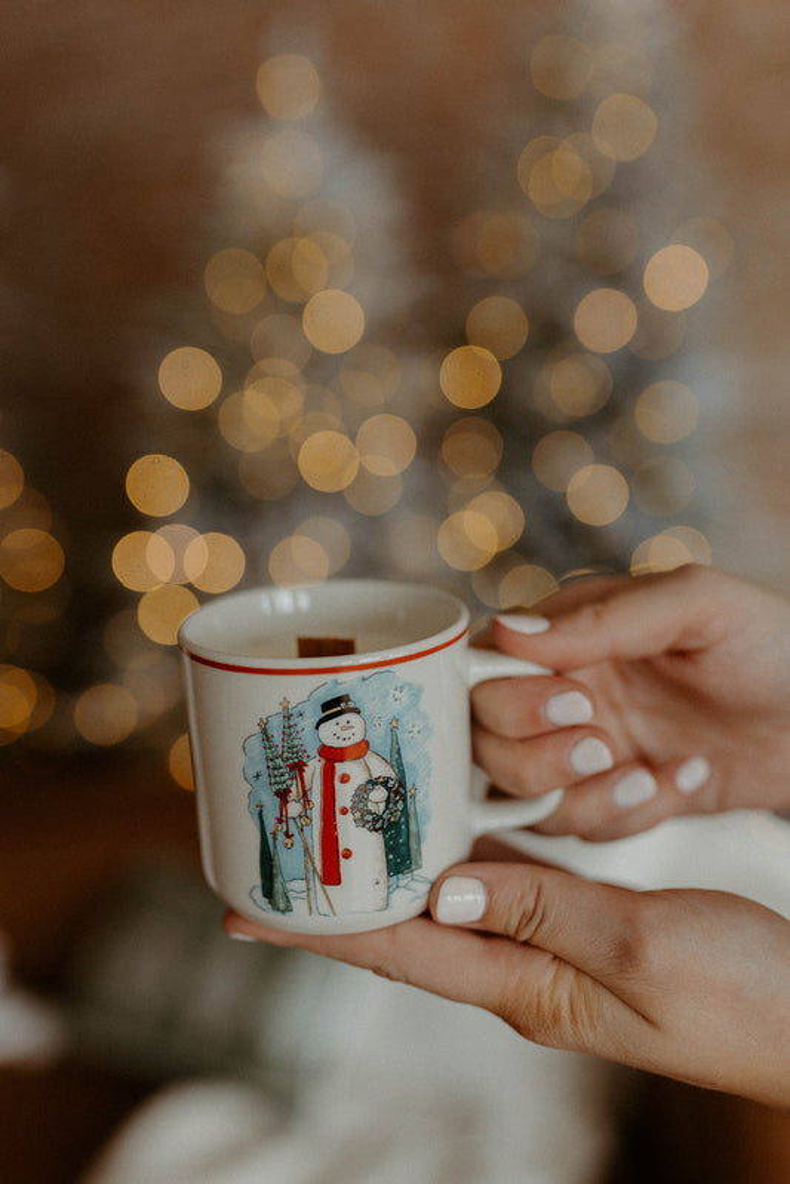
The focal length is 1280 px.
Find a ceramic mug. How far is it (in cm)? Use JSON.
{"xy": [337, 749], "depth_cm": 35.5}
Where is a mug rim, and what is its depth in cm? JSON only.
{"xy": [320, 663], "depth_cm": 35.0}
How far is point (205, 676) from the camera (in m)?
0.37
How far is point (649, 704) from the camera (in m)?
0.53
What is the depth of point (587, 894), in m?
0.39
